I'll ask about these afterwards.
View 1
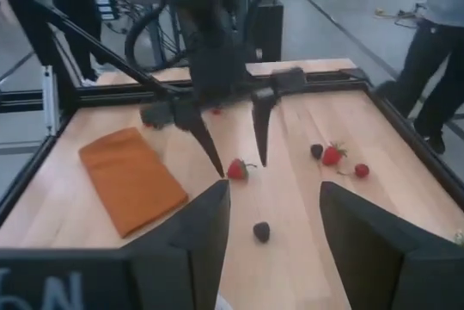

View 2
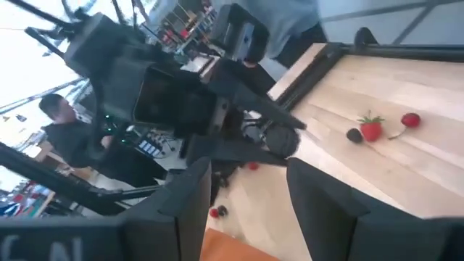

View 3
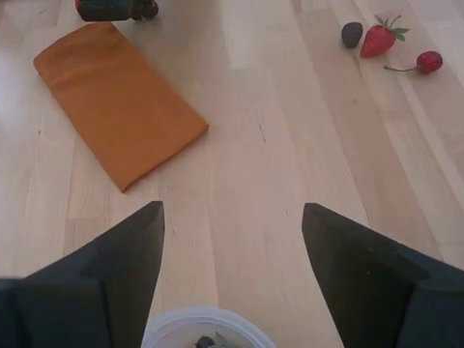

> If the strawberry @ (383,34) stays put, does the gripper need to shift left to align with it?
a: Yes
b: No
b: No
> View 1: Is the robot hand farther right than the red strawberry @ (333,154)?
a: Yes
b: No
b: No
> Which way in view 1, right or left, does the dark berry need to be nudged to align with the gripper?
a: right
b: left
b: left
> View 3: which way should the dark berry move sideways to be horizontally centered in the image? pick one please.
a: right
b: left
b: left
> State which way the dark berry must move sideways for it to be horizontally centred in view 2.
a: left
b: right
a: left
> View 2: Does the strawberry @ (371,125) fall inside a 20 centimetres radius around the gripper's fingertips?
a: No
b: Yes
a: No
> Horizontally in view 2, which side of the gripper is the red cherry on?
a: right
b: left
a: right
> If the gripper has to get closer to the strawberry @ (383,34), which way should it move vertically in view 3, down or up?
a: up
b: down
a: up
